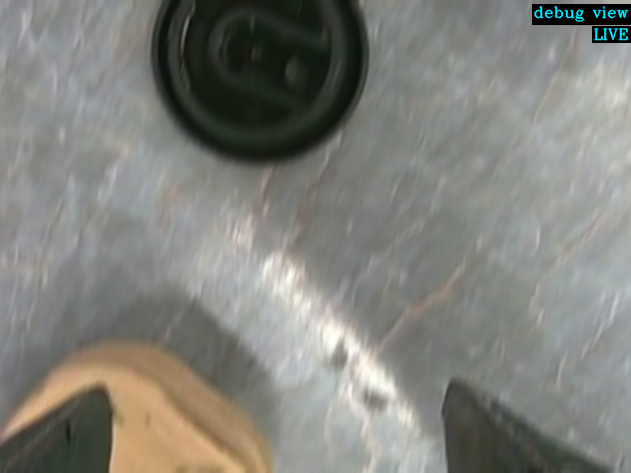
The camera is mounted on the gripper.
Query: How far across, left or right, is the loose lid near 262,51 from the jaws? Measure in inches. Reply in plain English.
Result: To be in line with the loose lid near 262,51, the fingertips should slide 0.3 inches left.
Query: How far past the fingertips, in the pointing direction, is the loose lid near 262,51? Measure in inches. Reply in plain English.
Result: Counting only the direction the gripper points, the loose lid near 262,51 is ahead of the jaw tips by 7.4 inches.
